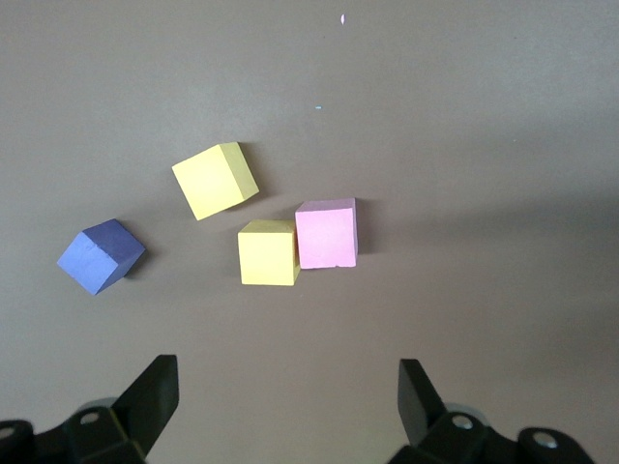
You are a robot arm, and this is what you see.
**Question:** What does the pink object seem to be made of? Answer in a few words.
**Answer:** Possibly foam or painted wood

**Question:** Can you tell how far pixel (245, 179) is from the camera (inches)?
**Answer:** About 16.6 inches

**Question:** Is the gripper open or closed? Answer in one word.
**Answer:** Open

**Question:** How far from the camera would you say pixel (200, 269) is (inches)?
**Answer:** About 19.3 inches

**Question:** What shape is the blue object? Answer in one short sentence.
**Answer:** The blue object is a cube.

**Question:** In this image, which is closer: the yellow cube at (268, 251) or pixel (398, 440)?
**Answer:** The yellow cube at (268, 251)

